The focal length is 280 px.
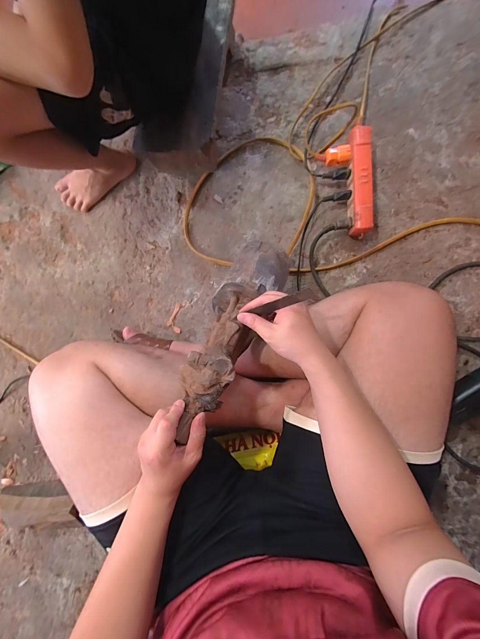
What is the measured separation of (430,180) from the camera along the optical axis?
0.54m

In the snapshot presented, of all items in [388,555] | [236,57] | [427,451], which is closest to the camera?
[388,555]

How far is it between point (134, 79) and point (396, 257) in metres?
0.55

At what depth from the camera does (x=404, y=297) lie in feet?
1.36

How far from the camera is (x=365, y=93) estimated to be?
1.779 ft

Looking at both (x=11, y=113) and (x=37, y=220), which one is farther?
(x=37, y=220)

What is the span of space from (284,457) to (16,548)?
73.0 centimetres

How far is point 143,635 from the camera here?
1.079 ft

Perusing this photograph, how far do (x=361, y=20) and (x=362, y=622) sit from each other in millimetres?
931

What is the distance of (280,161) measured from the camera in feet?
1.95

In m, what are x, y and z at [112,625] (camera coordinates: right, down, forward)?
(-0.141, 0.338, 0.311)

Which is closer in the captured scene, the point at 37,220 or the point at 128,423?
the point at 128,423

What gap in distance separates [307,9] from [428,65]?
0.32 meters

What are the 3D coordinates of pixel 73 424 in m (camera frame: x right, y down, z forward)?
(-0.234, 0.148, 0.397)

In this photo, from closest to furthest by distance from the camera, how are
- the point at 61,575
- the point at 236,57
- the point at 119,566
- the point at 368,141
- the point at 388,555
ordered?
the point at 388,555, the point at 119,566, the point at 368,141, the point at 236,57, the point at 61,575

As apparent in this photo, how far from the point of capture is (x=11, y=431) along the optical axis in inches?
27.42

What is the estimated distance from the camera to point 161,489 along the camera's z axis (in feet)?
1.19

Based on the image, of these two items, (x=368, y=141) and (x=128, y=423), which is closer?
(x=128, y=423)

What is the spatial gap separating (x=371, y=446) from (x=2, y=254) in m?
0.90

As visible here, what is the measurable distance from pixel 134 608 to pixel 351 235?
658 millimetres

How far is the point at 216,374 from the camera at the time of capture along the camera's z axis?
0.38m

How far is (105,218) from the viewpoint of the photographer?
666 mm

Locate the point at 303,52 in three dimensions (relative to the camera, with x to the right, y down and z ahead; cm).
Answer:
(12.9, -54.6, 57.4)
